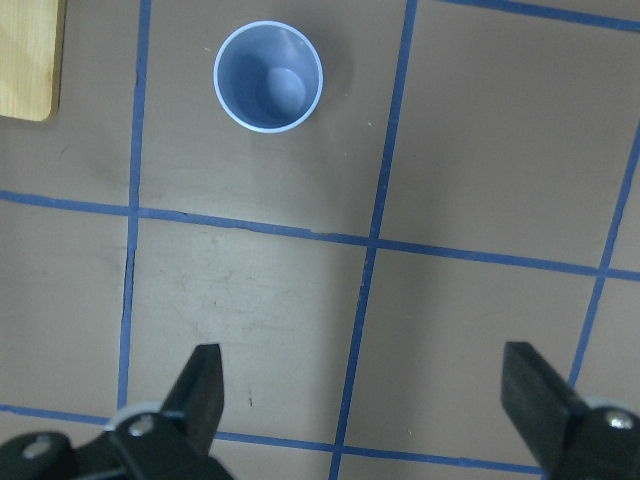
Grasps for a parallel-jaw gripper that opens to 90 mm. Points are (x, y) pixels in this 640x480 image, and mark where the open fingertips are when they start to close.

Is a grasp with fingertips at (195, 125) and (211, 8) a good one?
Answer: No

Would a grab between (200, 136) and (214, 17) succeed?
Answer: No

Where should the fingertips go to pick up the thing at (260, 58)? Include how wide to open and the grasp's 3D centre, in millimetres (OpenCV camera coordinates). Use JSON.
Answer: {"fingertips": [[230, 122], [315, 41]], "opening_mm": 90, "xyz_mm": [-43, -121, 363]}

